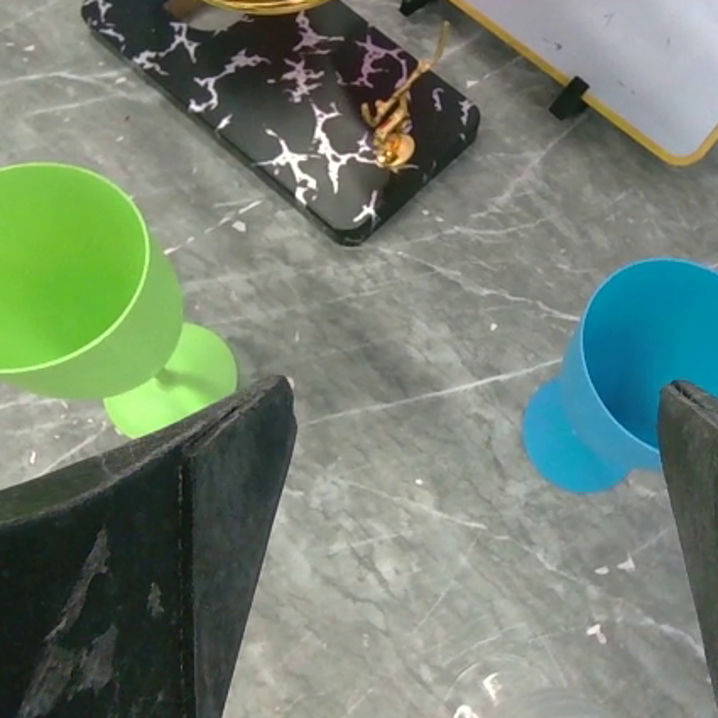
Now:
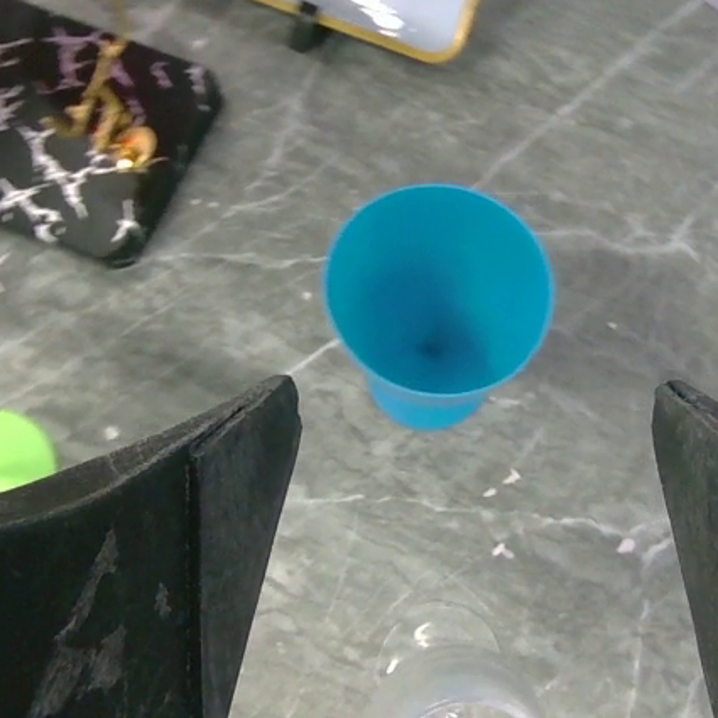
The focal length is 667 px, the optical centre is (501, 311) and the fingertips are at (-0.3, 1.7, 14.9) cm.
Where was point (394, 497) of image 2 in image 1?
[512, 539]
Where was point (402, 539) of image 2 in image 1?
[507, 583]
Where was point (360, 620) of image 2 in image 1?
[445, 645]
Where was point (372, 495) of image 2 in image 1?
[493, 530]
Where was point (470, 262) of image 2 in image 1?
[686, 345]
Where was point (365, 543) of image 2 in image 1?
[473, 572]
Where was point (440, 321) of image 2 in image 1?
[622, 389]
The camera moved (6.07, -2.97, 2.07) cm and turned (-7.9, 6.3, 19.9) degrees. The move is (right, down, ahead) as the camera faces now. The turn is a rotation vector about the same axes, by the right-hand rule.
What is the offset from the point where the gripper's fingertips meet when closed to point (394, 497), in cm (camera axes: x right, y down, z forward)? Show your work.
Match in image 1: (512, 539)
Lens distortion: small
Without the rotation = (512, 539) rotated by (7.9, -6.3, -19.9) degrees = (500, 438)
Parallax in x = 500 − 394 = 106 px
Pixels from centre = 500 − 501 = -1 px
Depth = (focal length × move right − pixels from centre × move ahead) / parallax = (667 × 6.07 − (-1) × 2.07) / 106 = (4048.69 − (-2.07)) / 106 = 4050.76 / 106 = 38.2 cm
Right of the camera = (x − centre x) × depth / focal length = (394 − 501) × 38.2 / 667 = -6.1 cm
Down from the camera = (y − centre y) × depth / focal length = (497 − 311) × 38.2 / 667 = 10.7 cm
From the fingertips = (right, down, depth) − fingertips = (-6.1, 10.7, 38.2) − (-0.3, 1.7, 14.9) = (-5.8, 9.0, 23.3) cm
Would the fingertips close on that exact spot? no
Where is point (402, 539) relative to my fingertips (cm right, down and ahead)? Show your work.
Match in image 1: (507, 583)
Lens distortion: small
Without the rotation = (507, 583) rotated by (7.9, -6.3, -19.9) degrees = (509, 477)
Parallax in x = 509 − 402 = 107 px
Pixels from centre = 509 − 501 = 8 px
Depth = (focal length × move right − pixels from centre × move ahead) / parallax = (667 × 6.07 − 8 × 2.07) / 107 = (4048.69 − 16.56) / 107 = 4032.13 / 107 = 37.7 cm
Right of the camera = (x − centre x) × depth / focal length = (402 − 501) × 37.7 / 667 = -5.6 cm
Down from the camera = (y − centre y) × depth / focal length = (539 − 311) × 37.7 / 667 = 12.9 cm
From the fingertips = (right, down, depth) − fingertips = (-5.6, 12.9, 37.7) − (-0.3, 1.7, 14.9) = (-5.3, 11.2, 22.8) cm
Would the fingertips close on that exact spot? no
